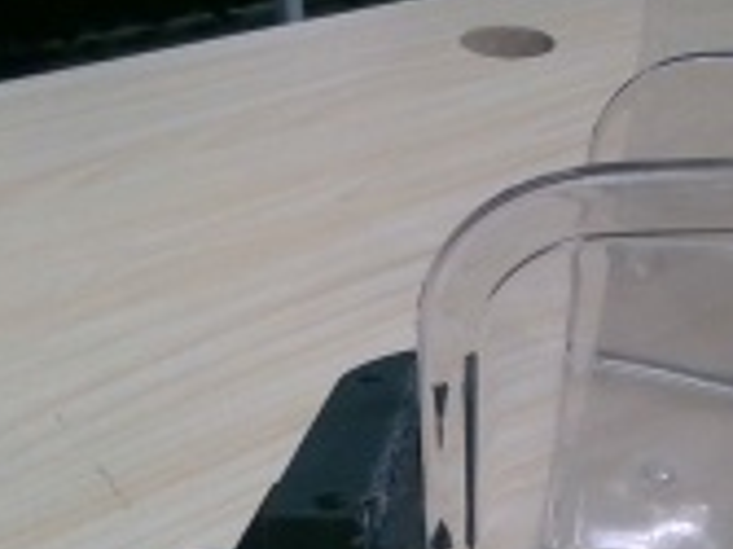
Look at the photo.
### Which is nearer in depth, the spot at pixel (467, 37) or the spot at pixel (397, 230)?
spot at pixel (397, 230)

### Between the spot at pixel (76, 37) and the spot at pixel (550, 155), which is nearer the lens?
spot at pixel (550, 155)

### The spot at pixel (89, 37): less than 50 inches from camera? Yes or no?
no

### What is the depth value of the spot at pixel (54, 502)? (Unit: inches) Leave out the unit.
9.8

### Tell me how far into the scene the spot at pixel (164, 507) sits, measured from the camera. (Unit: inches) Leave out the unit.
9.6

